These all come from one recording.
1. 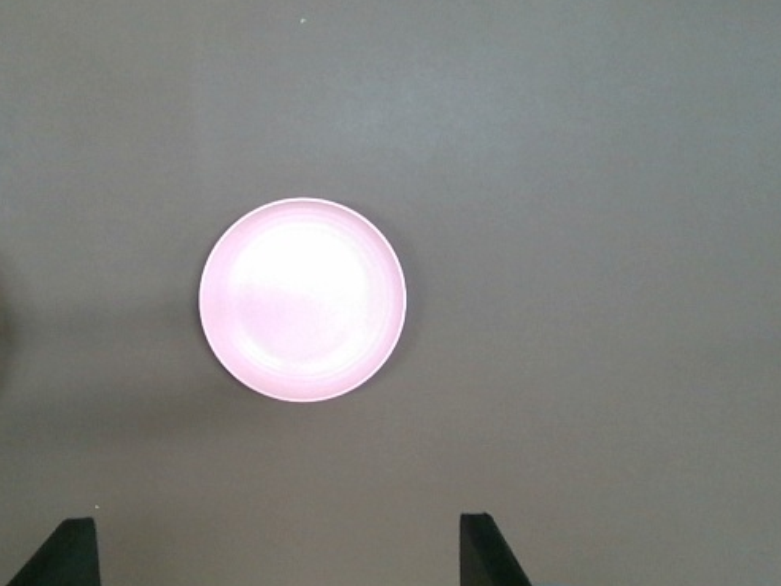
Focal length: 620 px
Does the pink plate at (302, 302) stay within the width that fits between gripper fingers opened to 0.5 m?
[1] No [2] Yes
[2]
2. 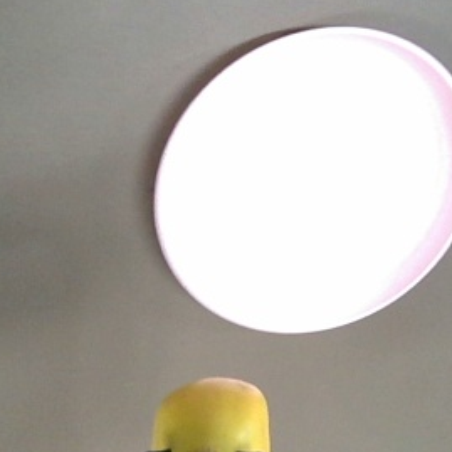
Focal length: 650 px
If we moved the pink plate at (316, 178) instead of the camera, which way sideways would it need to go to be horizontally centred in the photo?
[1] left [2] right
[1]
